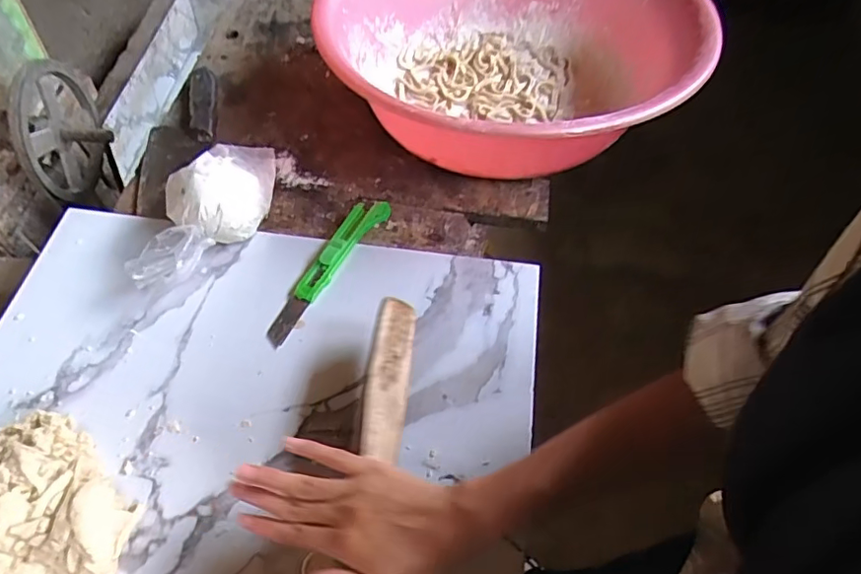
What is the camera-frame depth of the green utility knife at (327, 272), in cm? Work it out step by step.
Edges: (386, 201), (268, 340)
Actual span across the line of sight ~ 17.8 cm
Span in the image = sqrt((386 - 268)**2 + (340 - 201)**2) = 182 px
Focal length ~ 550 px
Depth = focal length * actual span / span in the image = 550 * 17.8 / 182 = 53.8 cm
